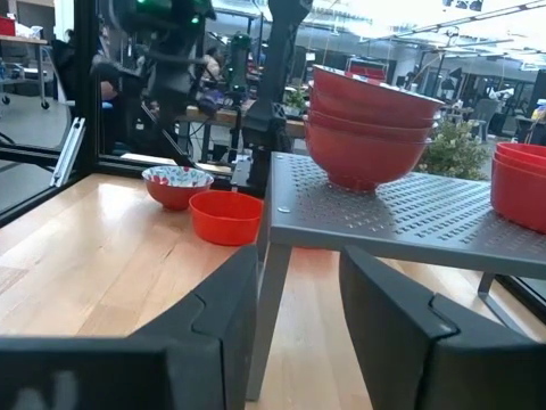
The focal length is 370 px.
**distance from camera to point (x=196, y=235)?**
About 59.9 centimetres

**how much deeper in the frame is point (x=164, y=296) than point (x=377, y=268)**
About 33.8 centimetres

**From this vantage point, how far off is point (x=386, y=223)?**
About 27.2 centimetres

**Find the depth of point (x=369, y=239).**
About 24.0 centimetres

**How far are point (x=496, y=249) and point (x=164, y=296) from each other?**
About 33.6 centimetres

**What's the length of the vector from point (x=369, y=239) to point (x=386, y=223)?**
About 4.0 centimetres

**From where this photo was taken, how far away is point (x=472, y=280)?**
About 61.2 centimetres

